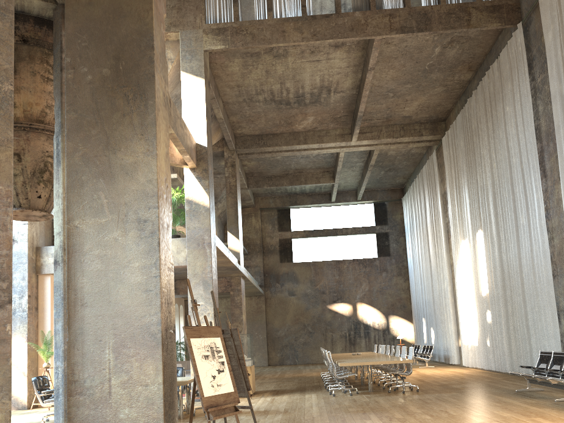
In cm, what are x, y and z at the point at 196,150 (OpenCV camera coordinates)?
(-213, -148, 1354)

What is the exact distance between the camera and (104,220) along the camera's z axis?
6171 mm

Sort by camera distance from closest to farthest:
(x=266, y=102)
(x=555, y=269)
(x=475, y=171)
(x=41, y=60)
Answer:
1. (x=41, y=60)
2. (x=555, y=269)
3. (x=475, y=171)
4. (x=266, y=102)

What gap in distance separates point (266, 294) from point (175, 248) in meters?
16.4

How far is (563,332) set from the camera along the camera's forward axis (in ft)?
39.1

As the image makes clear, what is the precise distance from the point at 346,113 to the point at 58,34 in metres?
13.2

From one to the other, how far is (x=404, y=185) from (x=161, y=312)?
25.2 metres

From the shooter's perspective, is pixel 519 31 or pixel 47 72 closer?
pixel 47 72

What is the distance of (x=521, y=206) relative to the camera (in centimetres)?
1377

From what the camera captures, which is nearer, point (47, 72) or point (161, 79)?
point (161, 79)

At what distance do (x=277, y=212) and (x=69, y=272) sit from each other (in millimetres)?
24513

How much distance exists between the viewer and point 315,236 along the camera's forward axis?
98.5 ft

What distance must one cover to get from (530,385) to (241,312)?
11164mm

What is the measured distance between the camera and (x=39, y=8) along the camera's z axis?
8247 millimetres

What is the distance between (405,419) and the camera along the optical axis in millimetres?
8107

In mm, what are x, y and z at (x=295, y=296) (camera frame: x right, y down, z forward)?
(742, 4693, 29273)

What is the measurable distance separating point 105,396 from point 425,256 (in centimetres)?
2057

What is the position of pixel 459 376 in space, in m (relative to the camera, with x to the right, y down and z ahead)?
(5.27, 4.88, 15.49)

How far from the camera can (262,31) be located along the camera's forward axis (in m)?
14.3

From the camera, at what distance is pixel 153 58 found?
260 inches

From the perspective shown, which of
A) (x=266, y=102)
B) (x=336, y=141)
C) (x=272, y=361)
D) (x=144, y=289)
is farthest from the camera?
(x=272, y=361)

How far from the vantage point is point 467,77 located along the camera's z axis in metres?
17.8

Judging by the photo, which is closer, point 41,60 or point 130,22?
point 130,22
